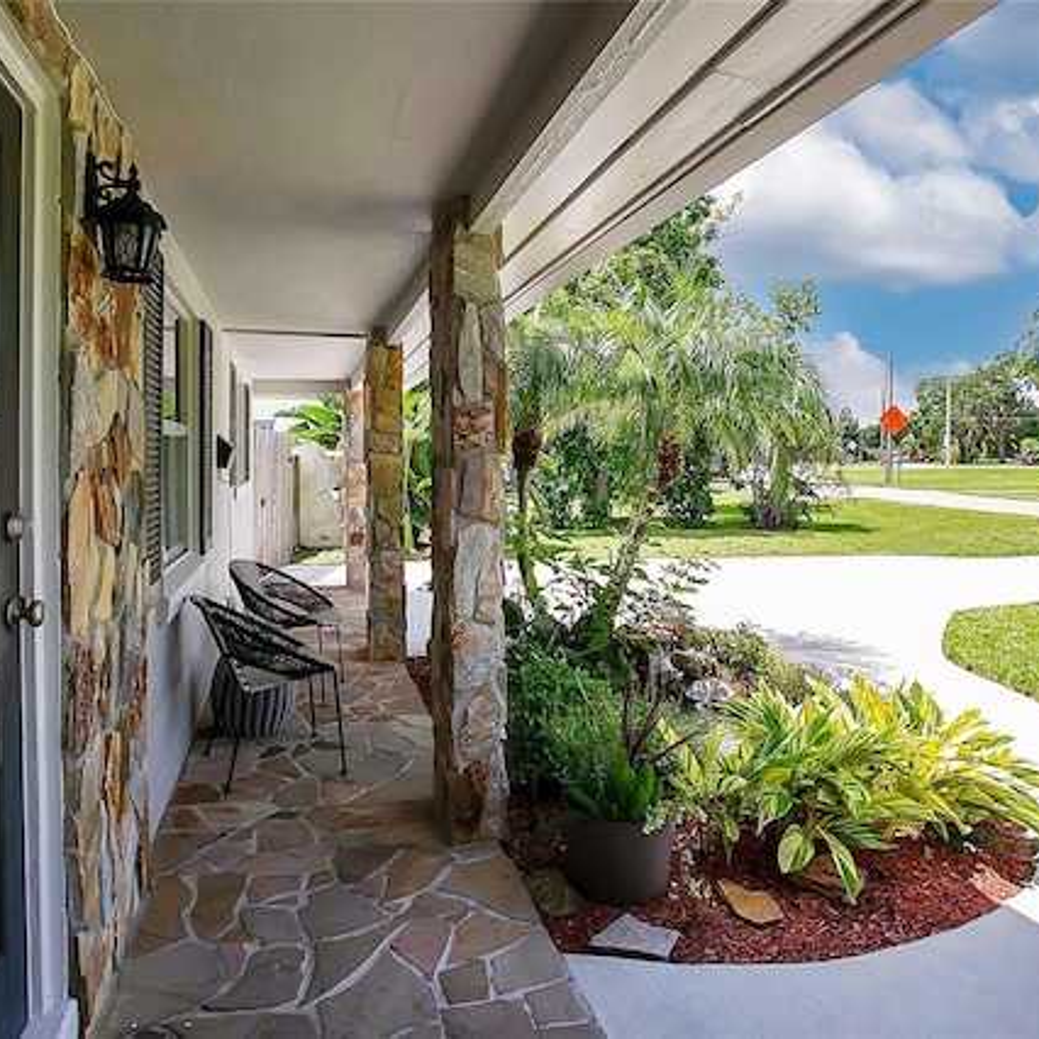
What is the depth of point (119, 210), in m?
2.26
